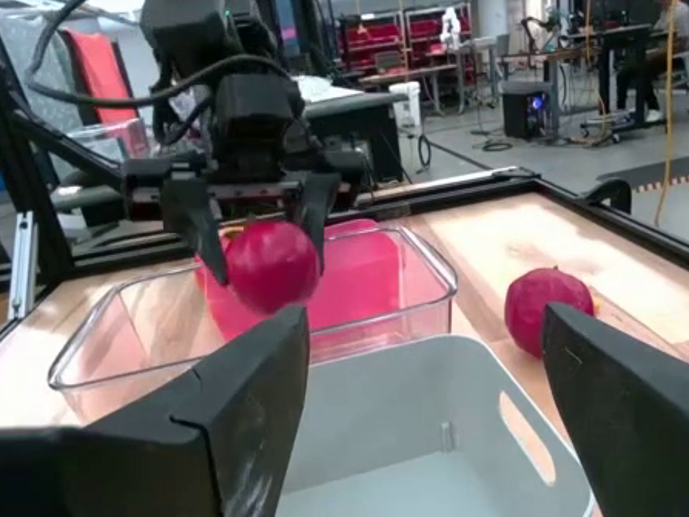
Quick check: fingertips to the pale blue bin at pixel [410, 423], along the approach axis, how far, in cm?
Approx. 14.9 cm.
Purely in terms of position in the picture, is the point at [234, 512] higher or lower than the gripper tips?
Lower.
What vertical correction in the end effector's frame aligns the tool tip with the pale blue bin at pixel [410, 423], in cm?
Down 15.1 cm.
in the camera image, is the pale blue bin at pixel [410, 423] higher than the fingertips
No.
